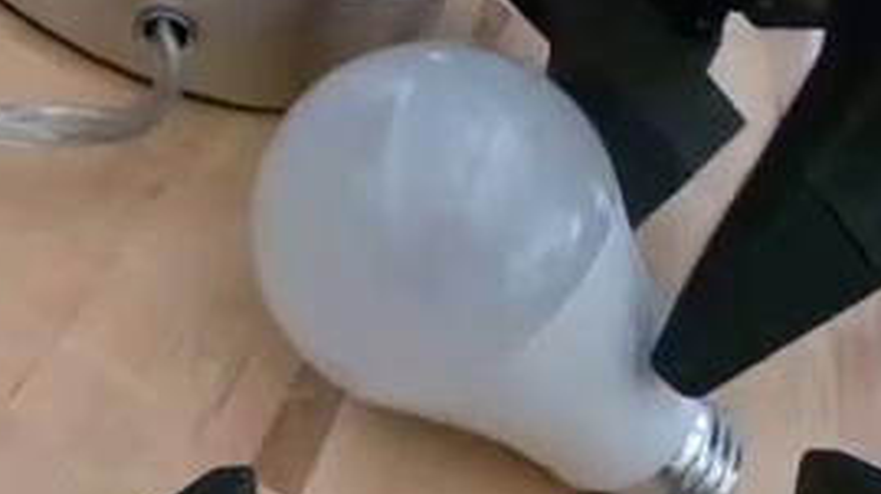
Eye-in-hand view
- how wide the lightbulb @ (443, 247) is, in inches?
- 2.0 in
